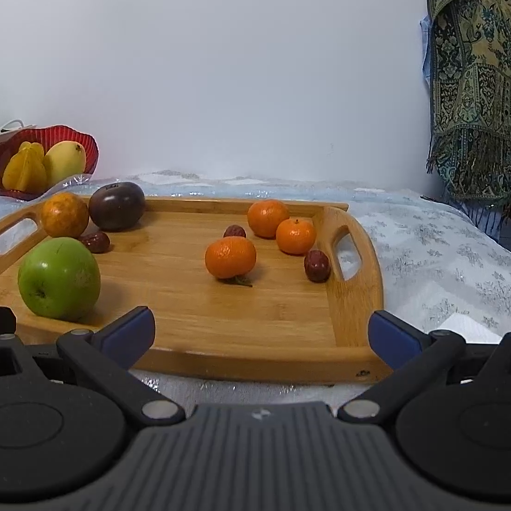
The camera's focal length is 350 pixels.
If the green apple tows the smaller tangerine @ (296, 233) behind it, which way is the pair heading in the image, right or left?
left
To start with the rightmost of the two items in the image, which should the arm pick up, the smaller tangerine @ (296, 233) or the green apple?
the smaller tangerine
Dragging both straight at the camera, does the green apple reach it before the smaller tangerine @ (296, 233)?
yes
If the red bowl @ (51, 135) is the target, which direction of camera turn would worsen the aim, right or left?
right
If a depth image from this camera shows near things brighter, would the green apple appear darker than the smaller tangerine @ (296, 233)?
no
